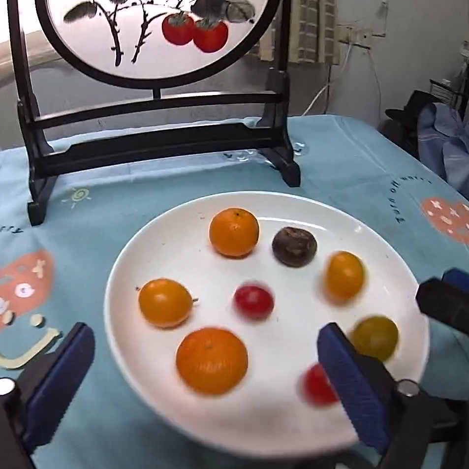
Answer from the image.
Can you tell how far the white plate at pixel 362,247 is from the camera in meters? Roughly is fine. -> 0.27 metres
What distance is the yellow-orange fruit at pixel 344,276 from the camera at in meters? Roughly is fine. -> 0.22 metres
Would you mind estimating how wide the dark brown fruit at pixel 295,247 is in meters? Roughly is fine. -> 0.04 metres
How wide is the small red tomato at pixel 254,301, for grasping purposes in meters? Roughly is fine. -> 0.03 metres
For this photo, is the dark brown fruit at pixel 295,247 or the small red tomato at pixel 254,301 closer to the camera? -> the small red tomato
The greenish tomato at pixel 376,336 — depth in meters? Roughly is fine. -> 0.17 metres
